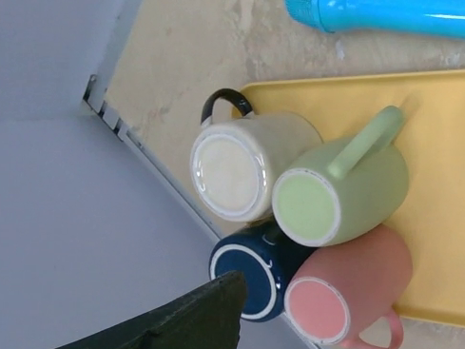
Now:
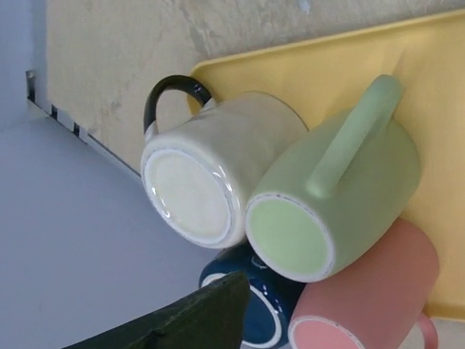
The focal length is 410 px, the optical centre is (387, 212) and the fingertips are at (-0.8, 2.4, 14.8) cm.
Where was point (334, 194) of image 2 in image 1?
[346, 178]
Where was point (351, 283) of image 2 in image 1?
[345, 258]
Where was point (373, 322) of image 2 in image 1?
[357, 290]
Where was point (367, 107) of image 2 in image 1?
[377, 124]
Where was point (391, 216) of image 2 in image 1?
[383, 212]
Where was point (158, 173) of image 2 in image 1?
[206, 154]
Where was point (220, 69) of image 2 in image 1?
[264, 90]
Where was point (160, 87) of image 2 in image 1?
[216, 95]
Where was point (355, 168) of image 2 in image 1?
[362, 166]
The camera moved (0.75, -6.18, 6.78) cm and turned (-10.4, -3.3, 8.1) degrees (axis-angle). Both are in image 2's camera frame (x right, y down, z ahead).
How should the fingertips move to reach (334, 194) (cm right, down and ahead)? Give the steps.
Same point in image 1: (346, 178)
Lens distortion: small
Without the rotation = (346, 178) rotated by (10.4, 3.3, -8.1) degrees = (359, 106)
Shift in y = 106 - 194 = -88 px
Pixels from centre = 106 - 212 = -106 px
Depth = (focal length * move down - pixels from centre * move ahead) / shift = (410 * (-6.18) - (-106) * 6.78) / (-88) = (-2533.8 - (-718.68)) / (-88) = -1815.12 / (-88) = 20.6 cm
Right of the camera = (x - centre x) * depth / focal length = (334 - 387) * 20.6 / 410 = -2.7 cm
Down from the camera = (y - centre y) * depth / focal length = (194 - 212) * 20.6 / 410 = -0.9 cm
Offset = (right, down, depth) - fingertips = (-2.7, -0.9, 20.6) - (-0.8, 2.4, 14.8) = (-1.9, -3.3, 5.8) cm
Between the fingers? no
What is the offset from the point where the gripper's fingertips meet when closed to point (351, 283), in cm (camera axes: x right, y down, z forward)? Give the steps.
Same point in image 1: (345, 258)
Lens distortion: small
Without the rotation = (345, 258) rotated by (10.4, 3.3, -8.1) degrees = (370, 187)
Shift in y = 187 - 283 = -96 px
Pixels from centre = 187 - 212 = -25 px
Depth = (focal length * move down - pixels from centre * move ahead) / shift = (410 * (-6.18) - (-25) * 6.78) / (-96) = (-2533.8 - (-169.5)) / (-96) = -2364.3 / (-96) = 24.6 cm
Right of the camera = (x - centre x) * depth / focal length = (351 - 387) * 24.6 / 410 = -2.2 cm
Down from the camera = (y - centre y) * depth / focal length = (283 - 212) * 24.6 / 410 = 4.3 cm
Offset = (right, down, depth) - fingertips = (-2.2, 4.3, 24.6) - (-0.8, 2.4, 14.8) = (-1.4, 1.9, 9.8) cm
Between the fingers? no
